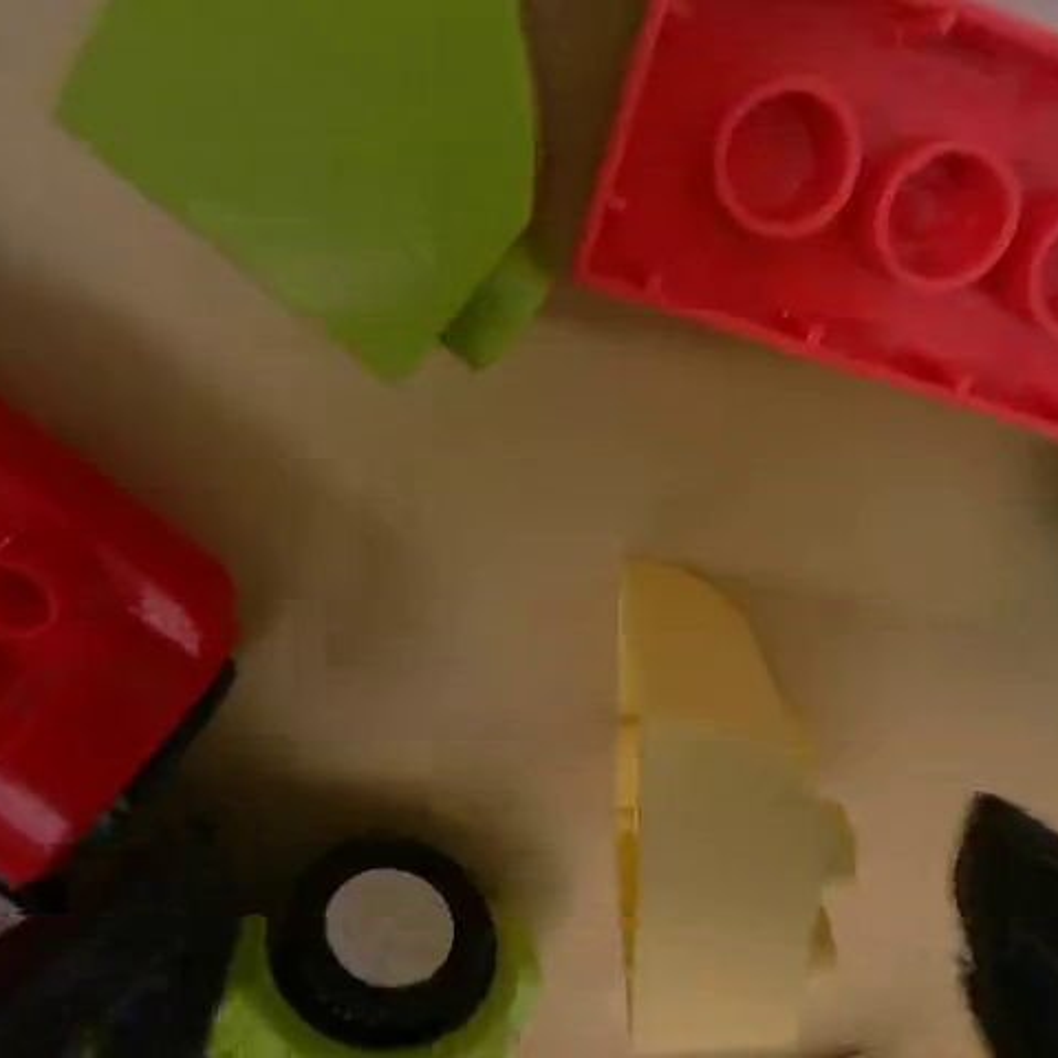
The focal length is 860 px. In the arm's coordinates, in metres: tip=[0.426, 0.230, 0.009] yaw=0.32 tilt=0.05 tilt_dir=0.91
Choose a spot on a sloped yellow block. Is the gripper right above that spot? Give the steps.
Sloped yellow block: at (717, 884)
Going straight down, the gripper lands at: (587, 707)
Offset right in the image: about 0.013 m
Offset up in the image: about -0.001 m
Image right, in the arm's axes = (cos(yaw), sin(yaw)) = (cos(0.32), sin(0.32)) = (0.949, 0.315)
Image up, in the arm's axes = (-sin(yaw), cos(yaw)) = (-0.315, 0.949)
Move = offset right * image right + offset up * image up = 0.013 * (0.949, 0.315) + (-0.001) * (-0.315, 0.949) = (0.013, 0.003) m
Target = tip + move = (0.426, 0.230) + (0.013, 0.003) = (0.439, 0.233) m
Distance to move = sqrt(0.013^2 + 0.003^2) = 0.013 m
Lined up (within 0.02 m)? 0.013 < 0.02, so yes
